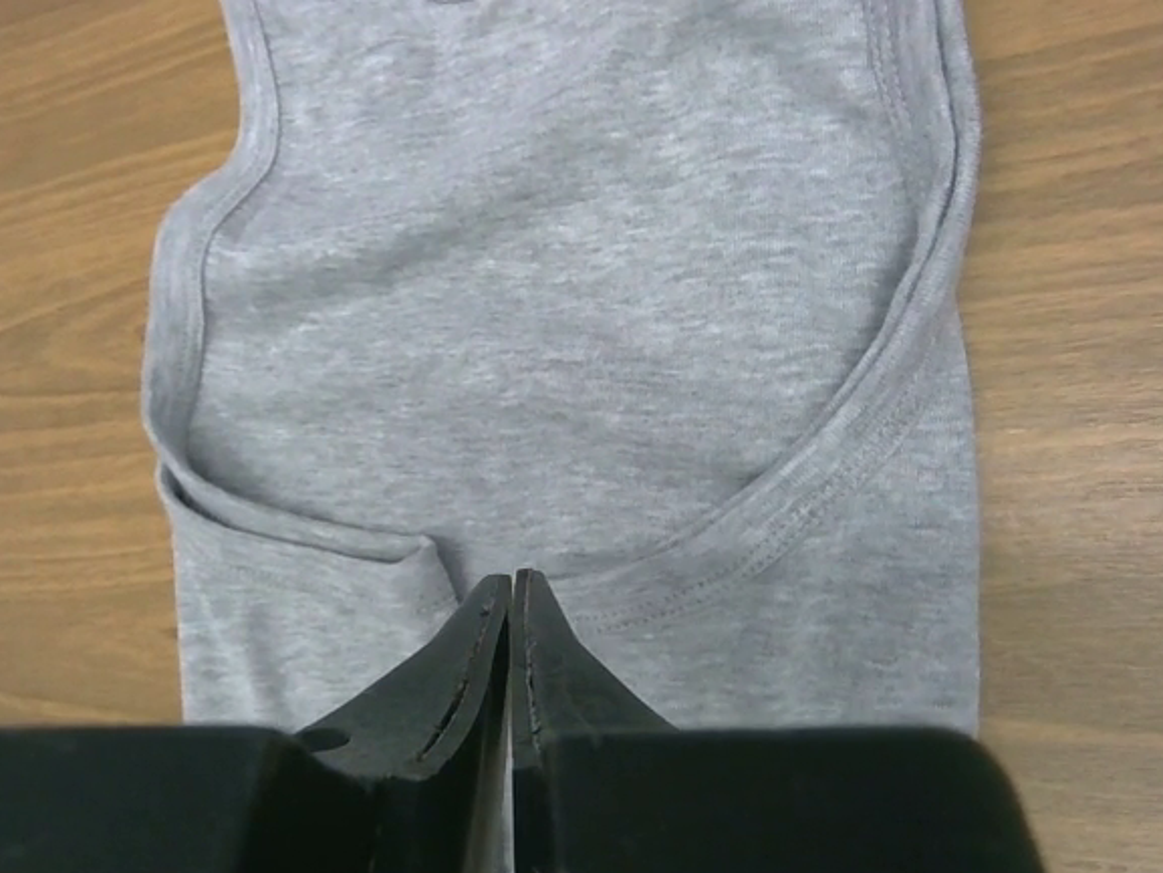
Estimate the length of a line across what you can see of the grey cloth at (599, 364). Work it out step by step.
Real size ≈ 21.4 cm
Edge pixels: (146, 363), (964, 365)
Size in the image = √((964 - 146)² + (365 - 363)²) = 818 px
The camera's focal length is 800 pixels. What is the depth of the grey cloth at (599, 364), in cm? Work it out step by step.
Depth = focal length × real size / size in the image = 800 × 21.4 / 818 = 20.9 cm
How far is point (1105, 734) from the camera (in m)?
0.157
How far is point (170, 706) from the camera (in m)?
0.241
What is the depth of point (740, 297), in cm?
18.2
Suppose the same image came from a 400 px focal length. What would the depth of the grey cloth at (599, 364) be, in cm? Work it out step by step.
Depth = focal length × real size / size in the image = 400 × 21.4 / 818 = 10.5 cm
